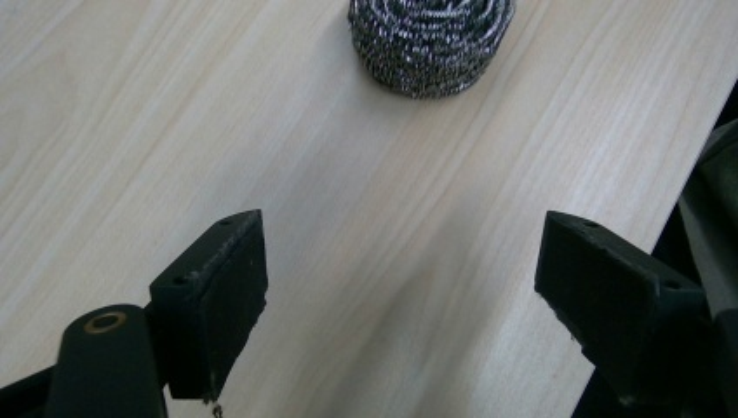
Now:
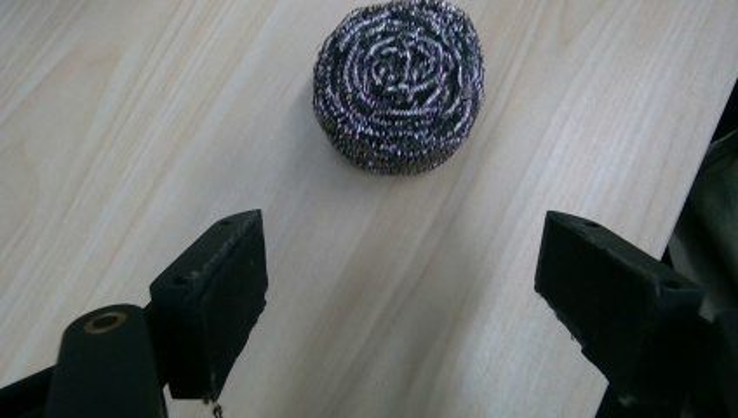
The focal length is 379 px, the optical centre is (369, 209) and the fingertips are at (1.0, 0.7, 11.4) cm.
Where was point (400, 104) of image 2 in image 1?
[435, 5]
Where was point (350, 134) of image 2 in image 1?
[385, 37]
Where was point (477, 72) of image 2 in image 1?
out of view
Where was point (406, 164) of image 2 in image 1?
[434, 77]
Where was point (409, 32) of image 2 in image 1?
out of view
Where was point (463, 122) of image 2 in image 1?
[494, 30]
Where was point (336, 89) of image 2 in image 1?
out of view
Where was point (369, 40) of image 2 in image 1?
out of view
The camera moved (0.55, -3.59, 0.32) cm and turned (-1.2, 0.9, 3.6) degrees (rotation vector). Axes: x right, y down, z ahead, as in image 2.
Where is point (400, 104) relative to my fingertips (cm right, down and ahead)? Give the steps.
In image 1: (435, 5)
Lens distortion: small
Without the rotation = (435, 5) rotated by (1.2, -0.9, -3.6) degrees = (416, -8)
Parallax in y = -8 − 104 = -112 px
Pixels from centre = -8 − 209 = -217 px
Depth = (focal length × move down − pixels from centre × move ahead) ÷ parallax = (379 × (-3.59) − (-217) × 0.32) ÷ (-112) = (-1360.61 − (-69.44)) ÷ (-112) = -1291.17 ÷ (-112) = 11.5 cm
Right of the camera = (x − centre x) × depth ÷ focal length = (400 − 369) × 11.5 ÷ 379 = 0.9 cm
Down from the camera = (y − centre y) × depth ÷ focal length = (104 − 209) × 11.5 ÷ 379 = -3.2 cm
Offset = (right, down, depth) − fingertips = (0.9, -3.2, 11.5) − (1.0, 0.7, 11.4) = (-0.1, -3.9, 0.1) cm
Between the fingers? no
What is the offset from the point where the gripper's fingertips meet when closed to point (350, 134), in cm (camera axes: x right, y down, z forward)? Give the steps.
In image 1: (385, 37)
Lens distortion: small
Without the rotation = (385, 37) rotated by (1.2, -0.9, -3.6) degrees = (368, 27)
Parallax in y = 27 − 134 = -107 px
Pixels from centre = 27 − 209 = -182 px
Depth = (focal length × move down − pixels from centre × move ahead) ÷ parallax = (379 × (-3.59) − (-182) × 0.32) ÷ (-107) = (-1360.61 − (-58.24)) ÷ (-107) = -1302.37 ÷ (-107) = 12.2 cm
Right of the camera = (x − centre x) × depth ÷ focal length = (350 − 369) × 12.2 ÷ 379 = -0.6 cm
Down from the camera = (y − centre y) × depth ÷ focal length = (134 − 209) × 12.2 ÷ 379 = -2.4 cm
Offset = (right, down, depth) − fingertips = (-0.6, -2.4, 12.2) − (1.0, 0.7, 11.4) = (-1.6, -3.1, 0.8) cm
Between the fingers? no
